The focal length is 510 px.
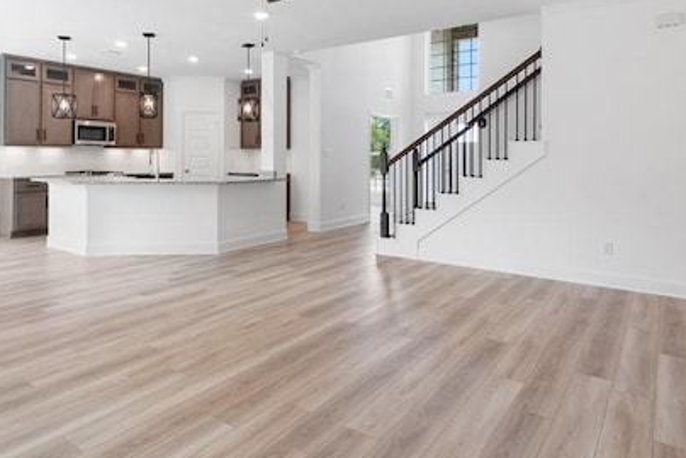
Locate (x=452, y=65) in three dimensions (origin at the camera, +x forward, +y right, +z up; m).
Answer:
(10.93, 2.26, 3.52)

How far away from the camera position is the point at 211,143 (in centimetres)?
937

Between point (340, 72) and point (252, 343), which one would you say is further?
point (340, 72)

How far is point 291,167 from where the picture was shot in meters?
9.59

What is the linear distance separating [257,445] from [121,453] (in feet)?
1.81

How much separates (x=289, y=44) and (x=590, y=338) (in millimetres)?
4951

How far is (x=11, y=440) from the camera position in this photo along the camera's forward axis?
204cm

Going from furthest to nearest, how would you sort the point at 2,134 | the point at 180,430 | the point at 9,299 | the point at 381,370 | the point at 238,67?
the point at 238,67
the point at 2,134
the point at 9,299
the point at 381,370
the point at 180,430

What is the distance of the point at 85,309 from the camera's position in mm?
3792

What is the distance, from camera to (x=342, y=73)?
878cm

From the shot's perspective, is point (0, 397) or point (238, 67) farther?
point (238, 67)

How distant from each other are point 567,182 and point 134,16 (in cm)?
478

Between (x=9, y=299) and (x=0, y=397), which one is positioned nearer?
(x=0, y=397)

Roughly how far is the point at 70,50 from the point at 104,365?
5.56 meters

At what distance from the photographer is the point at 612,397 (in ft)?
9.42

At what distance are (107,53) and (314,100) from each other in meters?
3.33

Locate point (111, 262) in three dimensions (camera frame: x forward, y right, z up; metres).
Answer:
(5.48, -2.65, -0.38)

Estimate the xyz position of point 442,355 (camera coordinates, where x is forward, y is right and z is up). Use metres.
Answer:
(3.28, 0.57, -0.75)

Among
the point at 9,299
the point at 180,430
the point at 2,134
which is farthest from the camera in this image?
the point at 2,134

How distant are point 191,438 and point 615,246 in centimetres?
445

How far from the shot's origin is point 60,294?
4.17 meters

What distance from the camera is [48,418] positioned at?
2.23 meters

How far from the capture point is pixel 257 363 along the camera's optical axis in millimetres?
2989
